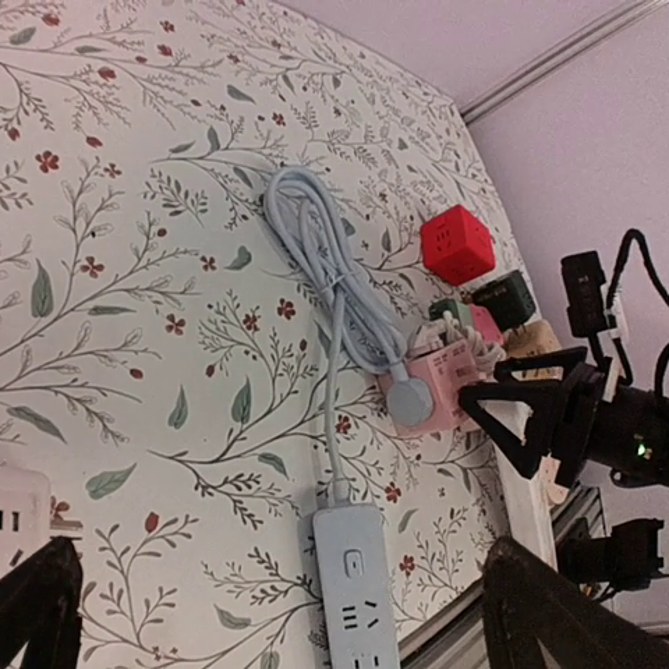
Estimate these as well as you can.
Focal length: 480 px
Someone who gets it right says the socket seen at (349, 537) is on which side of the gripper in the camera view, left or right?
right
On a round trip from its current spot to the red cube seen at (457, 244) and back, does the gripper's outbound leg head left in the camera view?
no
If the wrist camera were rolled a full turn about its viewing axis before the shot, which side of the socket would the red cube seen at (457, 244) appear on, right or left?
right
